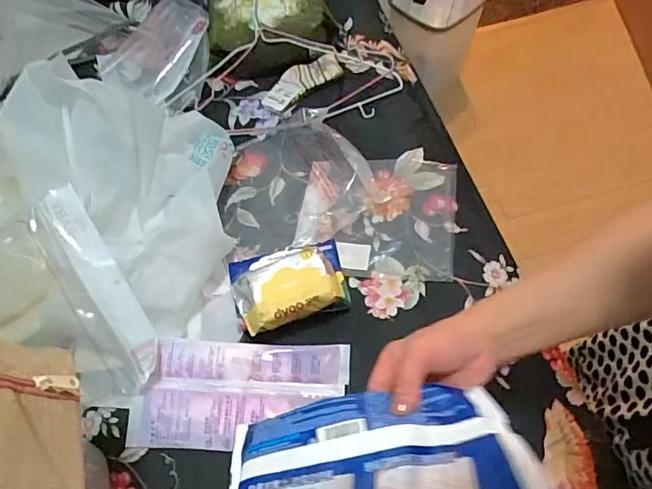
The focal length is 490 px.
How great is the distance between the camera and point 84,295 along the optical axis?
0.574 m

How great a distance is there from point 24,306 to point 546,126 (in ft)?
5.480

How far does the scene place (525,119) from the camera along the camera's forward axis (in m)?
1.721

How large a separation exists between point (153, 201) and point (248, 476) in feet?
1.388

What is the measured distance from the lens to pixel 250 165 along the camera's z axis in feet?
2.663

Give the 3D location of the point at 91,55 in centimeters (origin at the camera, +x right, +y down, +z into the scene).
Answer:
(-44.8, -36.0, 94.1)

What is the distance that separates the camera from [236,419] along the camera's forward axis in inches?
23.09

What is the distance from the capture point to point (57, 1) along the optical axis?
88.8cm

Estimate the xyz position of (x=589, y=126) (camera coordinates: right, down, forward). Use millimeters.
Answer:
(915, -405, 1728)

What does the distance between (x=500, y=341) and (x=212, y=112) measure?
70.5cm

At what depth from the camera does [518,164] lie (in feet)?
5.308

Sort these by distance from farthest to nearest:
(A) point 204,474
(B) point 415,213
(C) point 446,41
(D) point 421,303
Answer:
(C) point 446,41 > (B) point 415,213 > (D) point 421,303 > (A) point 204,474

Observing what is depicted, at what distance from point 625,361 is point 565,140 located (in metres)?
1.273

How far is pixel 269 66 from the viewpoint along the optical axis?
2.916ft

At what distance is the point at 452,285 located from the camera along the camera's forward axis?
2.131 feet

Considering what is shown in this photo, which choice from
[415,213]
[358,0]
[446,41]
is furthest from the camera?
[446,41]

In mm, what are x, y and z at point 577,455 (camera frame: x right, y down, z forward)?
(284, 238, 541)

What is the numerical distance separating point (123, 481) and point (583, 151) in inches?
66.30

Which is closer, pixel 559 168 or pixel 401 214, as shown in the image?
pixel 401 214

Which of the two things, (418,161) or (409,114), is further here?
(409,114)

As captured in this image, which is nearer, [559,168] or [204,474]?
[204,474]

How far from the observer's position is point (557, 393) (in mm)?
578

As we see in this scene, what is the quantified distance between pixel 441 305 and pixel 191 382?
1.110 feet
